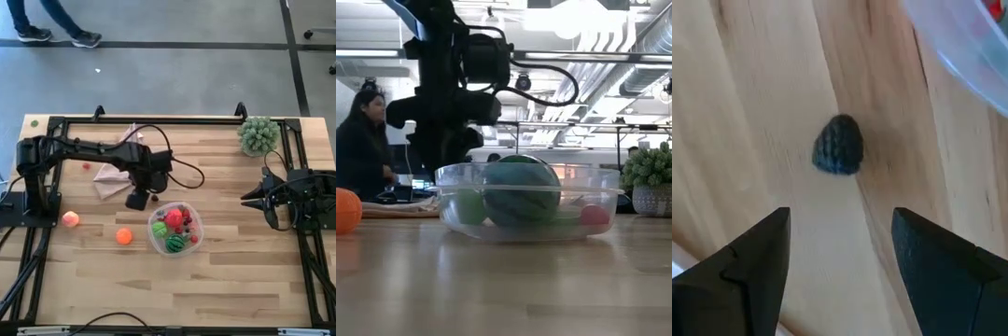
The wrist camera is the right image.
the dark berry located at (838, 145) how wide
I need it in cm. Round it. 2 centimetres or so.
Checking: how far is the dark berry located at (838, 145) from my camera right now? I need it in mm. The depth is 134 millimetres.
